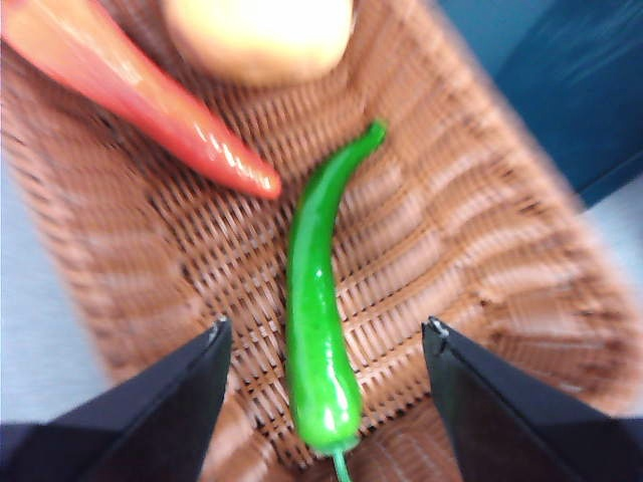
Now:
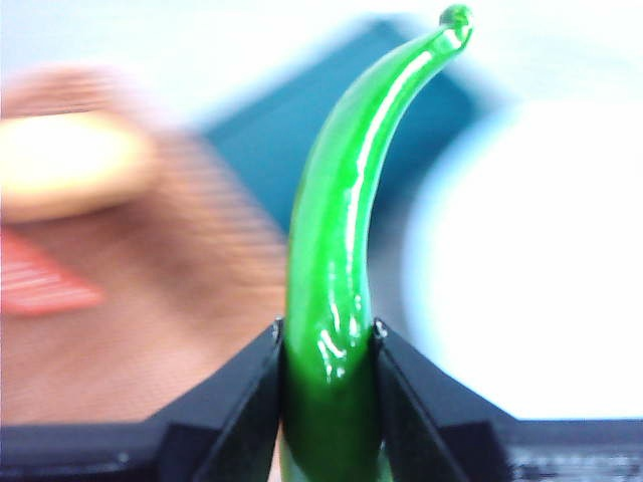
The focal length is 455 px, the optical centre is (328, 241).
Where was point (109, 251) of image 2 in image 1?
[297, 137]
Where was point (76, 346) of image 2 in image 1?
[254, 243]
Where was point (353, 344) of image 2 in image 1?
moved
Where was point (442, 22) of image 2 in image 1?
moved
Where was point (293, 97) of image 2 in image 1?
out of view
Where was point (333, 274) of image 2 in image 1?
moved
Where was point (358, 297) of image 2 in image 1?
moved
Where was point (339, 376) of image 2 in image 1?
moved
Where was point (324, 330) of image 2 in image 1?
moved
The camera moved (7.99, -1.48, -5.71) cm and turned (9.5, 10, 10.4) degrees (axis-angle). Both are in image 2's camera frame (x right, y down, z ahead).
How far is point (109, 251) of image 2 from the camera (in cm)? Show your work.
In image 1: (297, 137)
Lens distortion: small
Corrected for the turn = (297, 137) rotated by (-9.5, -10, -10.4) degrees = (206, 227)
Parallax in x = 206 − 109 = 97 px
Pixels from centre = 206 − 328 = -122 px
Depth = (focal length × move right − pixels from centre × move ahead) / parallax = (455 × 7.99 − (-122) × (-5.71)) / 97 = (3635.45 − 696.62) / 97 = 2938.83 / 97 = 30.3 cm
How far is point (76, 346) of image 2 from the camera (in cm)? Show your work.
In image 1: (254, 243)
Lens distortion: small
Corrected for the turn = (254, 243) rotated by (-9.5, -10, -10.4) degrees = (176, 343)
Parallax in x = 176 − 76 = 100 px
Pixels from centre = 176 − 328 = -152 px
Depth = (focal length × move right − pixels from centre × move ahead) / parallax = (455 × 7.99 − (-152) × (-5.71)) / 100 = (3635.45 − 867.92) / 100 = 2767.53 / 100 = 27.7 cm
